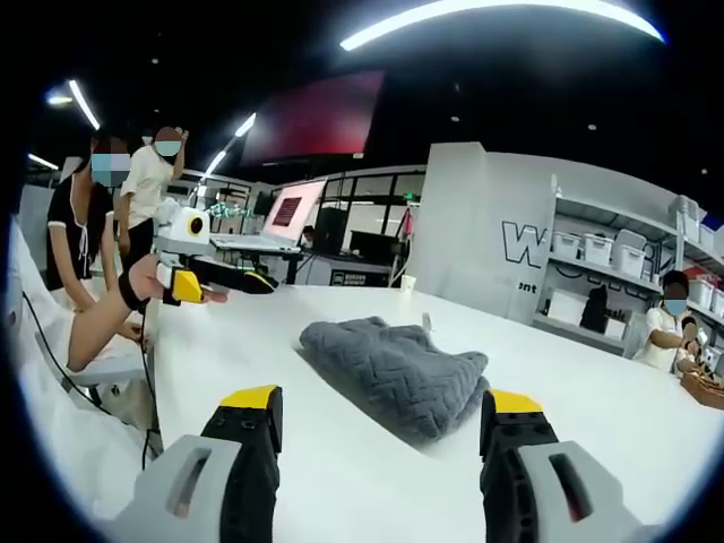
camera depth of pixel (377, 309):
71 cm
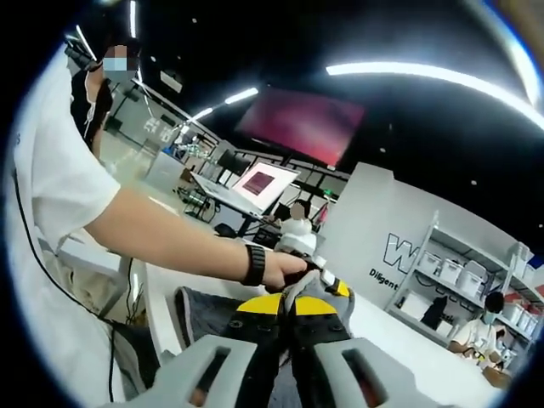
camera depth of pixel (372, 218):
271 cm
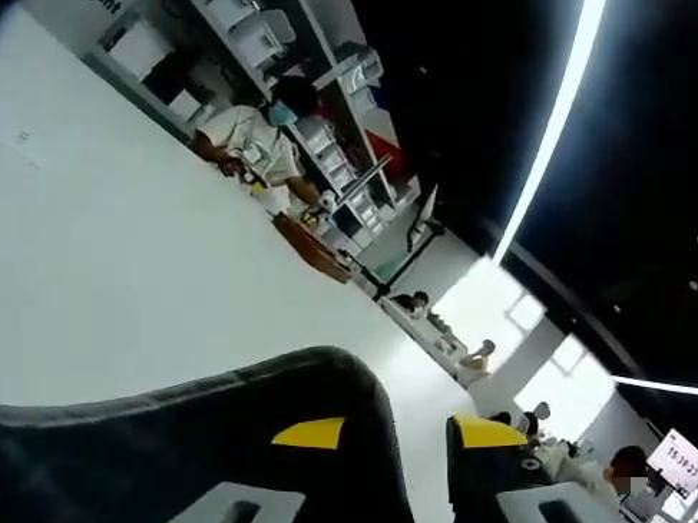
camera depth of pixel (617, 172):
176 cm
